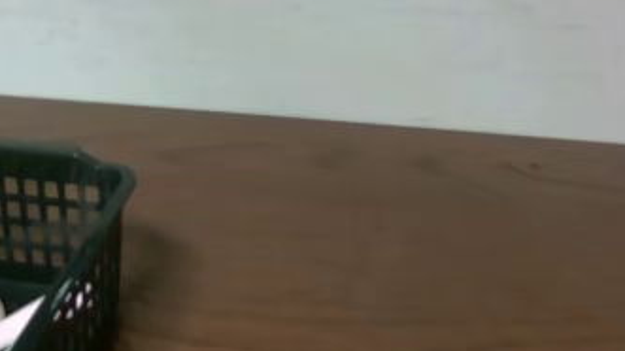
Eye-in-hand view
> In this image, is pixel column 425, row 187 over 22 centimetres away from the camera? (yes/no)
Yes.
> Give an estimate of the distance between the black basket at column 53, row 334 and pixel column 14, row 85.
Around 43.1 centimetres.
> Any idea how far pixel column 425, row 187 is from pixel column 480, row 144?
Around 11.1 centimetres.
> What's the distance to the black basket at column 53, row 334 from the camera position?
Around 25.1 centimetres.
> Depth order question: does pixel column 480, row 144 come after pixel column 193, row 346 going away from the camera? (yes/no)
Yes.
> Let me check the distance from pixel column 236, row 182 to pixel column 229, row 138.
Around 8.2 centimetres.
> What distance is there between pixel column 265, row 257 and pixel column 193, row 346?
Around 9.5 centimetres.
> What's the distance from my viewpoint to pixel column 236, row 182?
Around 50.1 centimetres.
